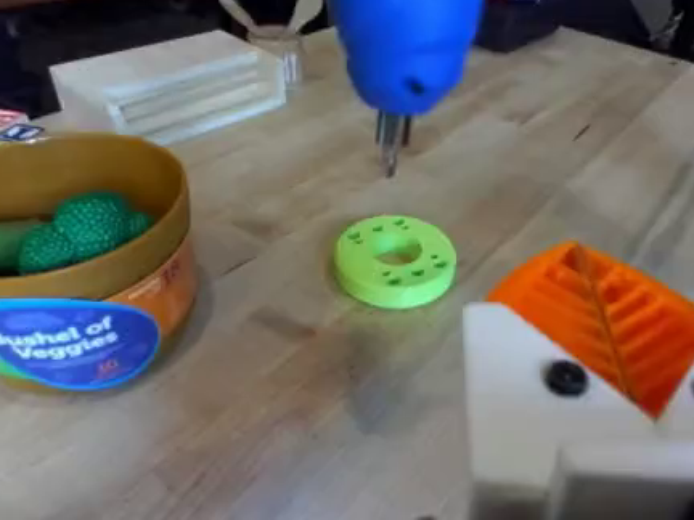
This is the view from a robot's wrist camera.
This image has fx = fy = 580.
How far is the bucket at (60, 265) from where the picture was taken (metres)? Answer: It's 0.275 m away.
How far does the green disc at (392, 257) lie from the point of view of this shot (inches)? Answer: The camera is 17.0 in from the green disc at (392, 257).
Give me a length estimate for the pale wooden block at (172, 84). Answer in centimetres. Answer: Estimated 22.1 cm.
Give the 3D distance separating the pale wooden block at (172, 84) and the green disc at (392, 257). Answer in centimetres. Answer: That's roughly 28.8 cm.
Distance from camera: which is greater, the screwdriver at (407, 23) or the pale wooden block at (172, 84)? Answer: I think the pale wooden block.
